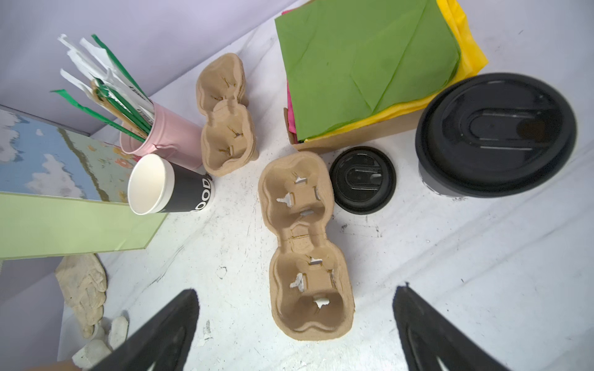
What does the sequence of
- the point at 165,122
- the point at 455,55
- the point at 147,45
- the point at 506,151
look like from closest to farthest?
the point at 506,151 < the point at 455,55 < the point at 165,122 < the point at 147,45

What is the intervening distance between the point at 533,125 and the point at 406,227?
0.153 meters

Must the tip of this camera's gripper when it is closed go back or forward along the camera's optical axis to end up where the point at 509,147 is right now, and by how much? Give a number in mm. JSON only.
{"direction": "forward", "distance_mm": 44}

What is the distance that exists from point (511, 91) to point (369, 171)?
147 mm

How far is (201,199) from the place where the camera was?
0.369 meters

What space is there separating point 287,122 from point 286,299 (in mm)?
223

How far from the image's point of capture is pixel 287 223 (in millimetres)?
303

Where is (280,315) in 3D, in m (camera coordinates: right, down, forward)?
(-0.016, 0.158, 0.261)

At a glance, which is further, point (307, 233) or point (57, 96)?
point (57, 96)

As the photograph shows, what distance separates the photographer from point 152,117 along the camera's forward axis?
13.13 inches

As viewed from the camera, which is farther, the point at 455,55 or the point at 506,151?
the point at 455,55

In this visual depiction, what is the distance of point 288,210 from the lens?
32.3 centimetres

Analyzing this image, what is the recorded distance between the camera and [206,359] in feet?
1.116

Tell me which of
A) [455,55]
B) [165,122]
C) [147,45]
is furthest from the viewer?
[147,45]

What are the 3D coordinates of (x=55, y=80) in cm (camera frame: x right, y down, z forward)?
(-58.7, -23.0, 51.4)

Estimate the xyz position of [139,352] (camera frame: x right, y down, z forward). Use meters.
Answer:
(-0.046, 0.048, 0.062)

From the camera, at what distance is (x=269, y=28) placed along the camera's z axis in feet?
1.387

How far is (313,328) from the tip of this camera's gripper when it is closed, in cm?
18.3

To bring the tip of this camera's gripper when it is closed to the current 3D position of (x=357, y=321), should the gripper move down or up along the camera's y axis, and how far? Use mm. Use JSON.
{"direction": "down", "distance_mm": 116}

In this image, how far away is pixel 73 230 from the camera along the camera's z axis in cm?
33.2

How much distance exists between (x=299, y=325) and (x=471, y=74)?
1.033 ft

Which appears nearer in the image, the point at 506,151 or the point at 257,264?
the point at 506,151

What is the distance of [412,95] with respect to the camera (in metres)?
0.239

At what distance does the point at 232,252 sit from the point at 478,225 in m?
0.343

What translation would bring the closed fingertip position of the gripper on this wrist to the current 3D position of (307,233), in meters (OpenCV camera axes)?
(0.018, 0.014, 0.173)

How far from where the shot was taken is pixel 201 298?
0.369 metres

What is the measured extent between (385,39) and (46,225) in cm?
53.1
